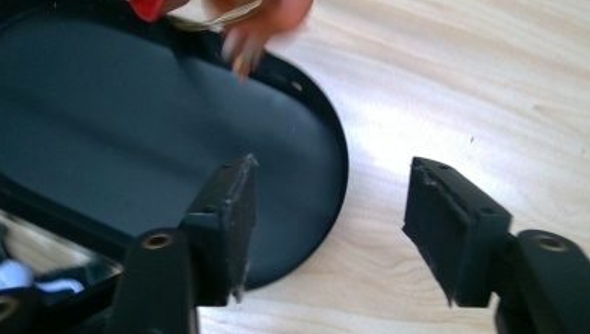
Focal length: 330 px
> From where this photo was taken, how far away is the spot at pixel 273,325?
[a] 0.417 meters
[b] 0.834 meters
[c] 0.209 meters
c
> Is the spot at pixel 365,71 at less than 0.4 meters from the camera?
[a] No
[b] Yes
b
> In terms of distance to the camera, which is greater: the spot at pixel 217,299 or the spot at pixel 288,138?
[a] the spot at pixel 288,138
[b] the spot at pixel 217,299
a
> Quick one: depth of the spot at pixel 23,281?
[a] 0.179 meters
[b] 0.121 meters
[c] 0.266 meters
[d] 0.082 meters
a
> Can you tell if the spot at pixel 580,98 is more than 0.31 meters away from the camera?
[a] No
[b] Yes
a
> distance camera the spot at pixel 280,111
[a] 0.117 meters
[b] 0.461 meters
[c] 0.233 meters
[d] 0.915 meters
c
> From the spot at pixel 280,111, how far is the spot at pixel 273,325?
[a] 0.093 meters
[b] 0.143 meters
b
